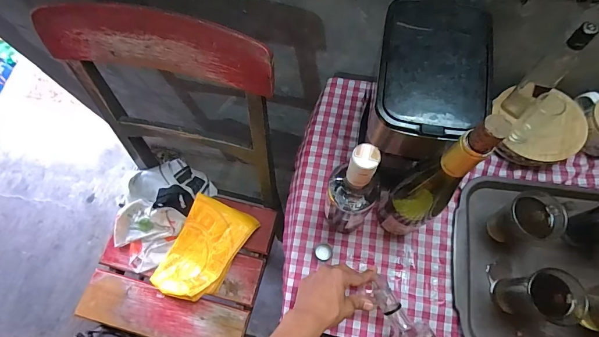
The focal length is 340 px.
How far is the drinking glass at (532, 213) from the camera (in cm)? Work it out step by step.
Edges: (487, 220), (568, 215)
Actual span ≈ 12.9 cm
Span in pixels = sqrt((568 - 487)^2 + (220 - 215)^2) = 81 px
Depth = focal length * actual span / span in pixels = 340 * 12.9 / 81 = 54.1 cm
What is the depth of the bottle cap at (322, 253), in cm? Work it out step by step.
Edges: (313, 252), (333, 252)
Actual span ≈ 3.4 cm
Span in pixels = 333 - 313 = 20 px
Depth = focal length * actual span / span in pixels = 340 * 3.4 / 20 = 57.8 cm
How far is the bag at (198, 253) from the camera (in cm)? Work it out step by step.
Edges: (229, 206), (176, 298)
Actual span ≈ 26.0 cm
Span in pixels = sqrt((229 - 176)^2 + (298 - 206)^2) = 106 px
Depth = focal length * actual span / span in pixels = 340 * 26.0 / 106 = 83.4 cm
